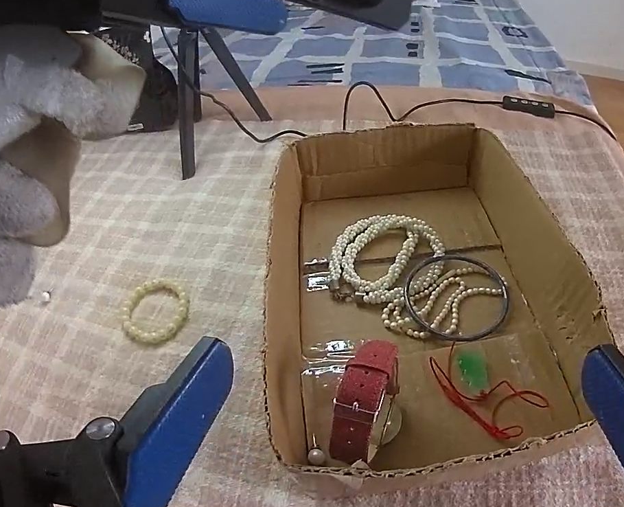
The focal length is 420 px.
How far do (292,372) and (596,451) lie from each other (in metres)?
0.181

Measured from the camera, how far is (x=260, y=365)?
26.4 cm

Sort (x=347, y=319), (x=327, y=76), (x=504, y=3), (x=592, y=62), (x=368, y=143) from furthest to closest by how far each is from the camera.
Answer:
(x=592, y=62)
(x=504, y=3)
(x=327, y=76)
(x=368, y=143)
(x=347, y=319)

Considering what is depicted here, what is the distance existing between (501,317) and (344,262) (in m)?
0.115

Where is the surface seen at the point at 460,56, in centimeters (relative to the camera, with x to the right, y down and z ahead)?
(25.2, -34.7, 65.1)

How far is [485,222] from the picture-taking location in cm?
31.7

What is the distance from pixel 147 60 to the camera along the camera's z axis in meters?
0.468

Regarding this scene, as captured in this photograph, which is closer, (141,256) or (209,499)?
(209,499)

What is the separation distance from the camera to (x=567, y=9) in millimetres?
1179

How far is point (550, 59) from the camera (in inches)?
25.41

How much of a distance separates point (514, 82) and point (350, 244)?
44.9 cm

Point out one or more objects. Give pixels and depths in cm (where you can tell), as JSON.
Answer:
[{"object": "dark bangle", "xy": [456, 297]}, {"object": "lamp cable", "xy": [528, 107]}, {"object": "red-strapped watch", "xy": [363, 400], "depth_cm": 17.3}, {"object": "checked blanket", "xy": [58, 359], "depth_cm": 28.2}]

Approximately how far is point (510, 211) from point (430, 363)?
13.0 centimetres

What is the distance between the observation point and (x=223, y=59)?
1.432 feet

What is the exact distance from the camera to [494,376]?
0.731 ft

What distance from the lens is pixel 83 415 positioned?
247 mm

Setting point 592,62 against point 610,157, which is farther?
point 592,62

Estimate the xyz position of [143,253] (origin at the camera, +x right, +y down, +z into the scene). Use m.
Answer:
(-0.151, 0.003, 0.355)
